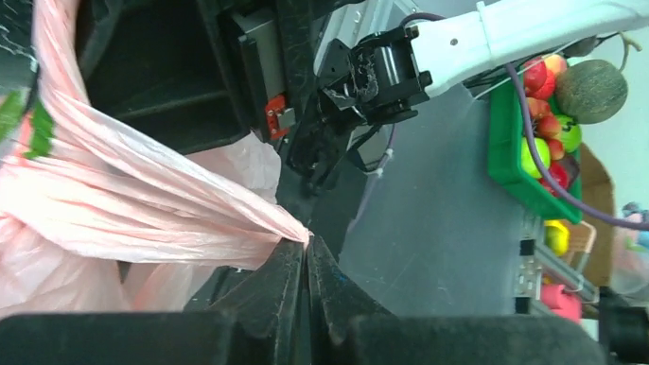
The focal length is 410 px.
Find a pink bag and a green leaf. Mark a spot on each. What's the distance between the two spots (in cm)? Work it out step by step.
Pink bag: at (31, 222), depth ≈ 12.0 cm
Green leaf: at (42, 123), depth ≈ 11.5 cm
Gap across the image ≈ 2.9 cm
Depth gap = 12.0 − 11.5 = 0.5 cm
Distance = √(gap across the image² + depth gap²) = √(2.9² + 0.5²) = 2.9 cm
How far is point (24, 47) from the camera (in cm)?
33.1
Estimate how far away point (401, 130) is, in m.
0.596
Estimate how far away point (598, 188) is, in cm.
110.6
